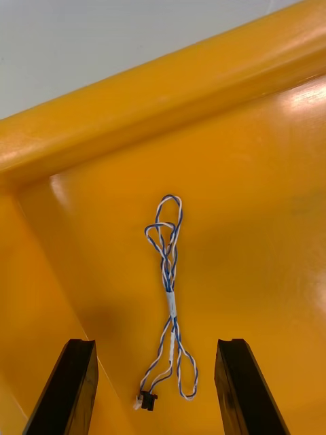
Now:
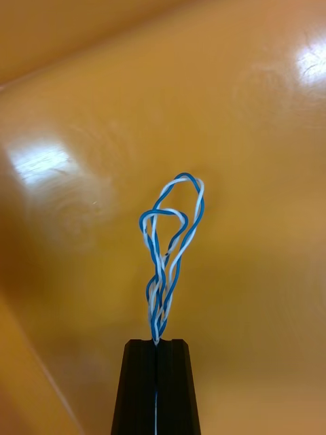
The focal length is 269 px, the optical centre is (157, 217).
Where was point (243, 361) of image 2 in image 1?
[229, 334]
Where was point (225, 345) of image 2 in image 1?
[218, 323]
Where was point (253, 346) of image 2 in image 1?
[236, 324]
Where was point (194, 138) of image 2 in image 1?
[198, 195]
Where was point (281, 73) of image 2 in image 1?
[248, 159]
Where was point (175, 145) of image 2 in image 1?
[187, 199]
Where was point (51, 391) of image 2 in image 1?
[98, 363]
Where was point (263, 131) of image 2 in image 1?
[239, 191]
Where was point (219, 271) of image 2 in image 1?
[213, 274]
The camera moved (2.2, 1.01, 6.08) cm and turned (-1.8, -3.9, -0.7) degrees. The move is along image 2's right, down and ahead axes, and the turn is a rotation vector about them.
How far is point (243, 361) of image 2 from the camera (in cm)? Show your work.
Same point in image 1: (229, 334)
Lens distortion: small
Without the rotation = (229, 334) rotated by (1.8, 3.9, 0.7) degrees = (247, 327)
Parallax in y = 327 - 361 = -34 px
Pixels from centre = 327 - 217 = 110 px
Depth = (focal length * move down - pixels from centre * move ahead) / parallax = (269 * 1.01 - 110 * 6.08) / (-34) = (271.69 - 668.8) / (-34) = -397.11 / (-34) = 11.7 cm
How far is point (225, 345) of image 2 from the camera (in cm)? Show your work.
Same point in image 1: (218, 323)
Lens distortion: small
Without the rotation = (218, 323) rotated by (1.8, 3.9, 0.7) degrees = (235, 316)
Parallax in y = 316 - 345 = -29 px
Pixels from centre = 316 - 217 = 99 px
Depth = (focal length * move down - pixels from centre * move ahead) / parallax = (269 * 1.01 - 99 * 6.08) / (-29) = (271.69 - 601.92) / (-29) = -330.23 / (-29) = 11.4 cm
